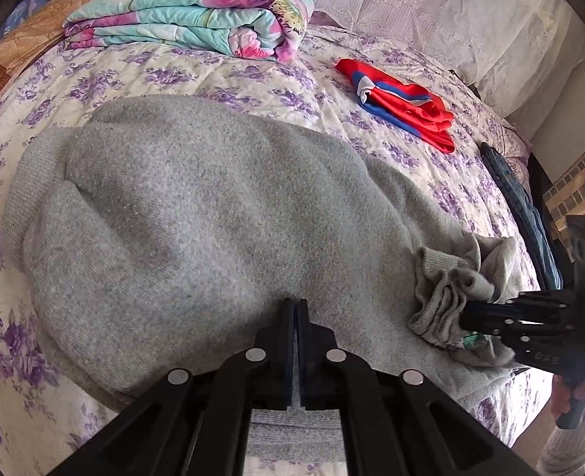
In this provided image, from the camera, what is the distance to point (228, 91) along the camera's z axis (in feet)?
0.692

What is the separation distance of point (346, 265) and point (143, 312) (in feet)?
0.352

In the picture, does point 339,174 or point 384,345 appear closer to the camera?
point 384,345

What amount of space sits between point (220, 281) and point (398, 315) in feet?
0.391

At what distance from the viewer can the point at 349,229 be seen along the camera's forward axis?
0.147m

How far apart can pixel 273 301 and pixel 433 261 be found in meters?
0.128

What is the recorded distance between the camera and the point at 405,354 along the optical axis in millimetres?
139

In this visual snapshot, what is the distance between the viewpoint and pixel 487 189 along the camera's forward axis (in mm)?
406

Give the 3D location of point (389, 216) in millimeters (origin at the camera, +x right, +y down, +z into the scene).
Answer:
(72, -16, 173)

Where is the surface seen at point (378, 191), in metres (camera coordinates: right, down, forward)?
(0.067, -0.036, 0.180)

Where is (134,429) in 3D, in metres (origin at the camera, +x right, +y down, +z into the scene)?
(-0.042, 0.050, 0.039)

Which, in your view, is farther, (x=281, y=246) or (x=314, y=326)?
(x=281, y=246)

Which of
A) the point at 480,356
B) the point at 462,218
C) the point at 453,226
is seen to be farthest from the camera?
the point at 462,218

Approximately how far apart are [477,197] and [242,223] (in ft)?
1.419

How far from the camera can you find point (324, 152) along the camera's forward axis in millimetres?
159

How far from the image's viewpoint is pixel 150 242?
8.6cm

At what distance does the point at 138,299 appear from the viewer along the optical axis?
80 mm

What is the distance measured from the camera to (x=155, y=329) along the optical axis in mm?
82

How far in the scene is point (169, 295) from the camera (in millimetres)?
87

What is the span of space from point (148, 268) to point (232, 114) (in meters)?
0.099

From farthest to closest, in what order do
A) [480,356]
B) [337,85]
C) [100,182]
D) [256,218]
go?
[337,85] > [480,356] > [256,218] > [100,182]

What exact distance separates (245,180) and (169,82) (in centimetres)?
18.7

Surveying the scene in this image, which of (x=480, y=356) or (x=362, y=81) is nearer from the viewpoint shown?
(x=480, y=356)
